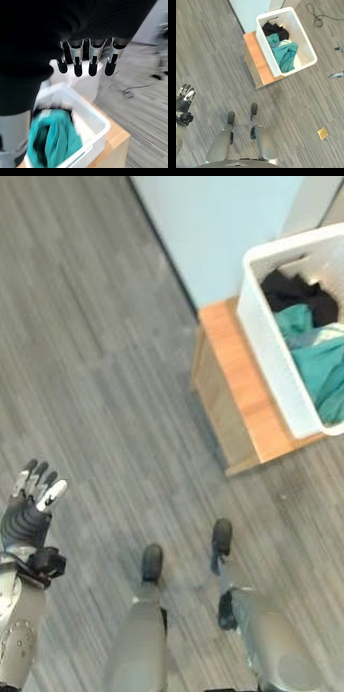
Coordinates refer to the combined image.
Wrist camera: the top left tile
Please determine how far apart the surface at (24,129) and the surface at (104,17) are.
9.7 centimetres
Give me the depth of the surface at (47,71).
6.6 centimetres
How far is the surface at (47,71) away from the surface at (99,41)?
8.9 centimetres
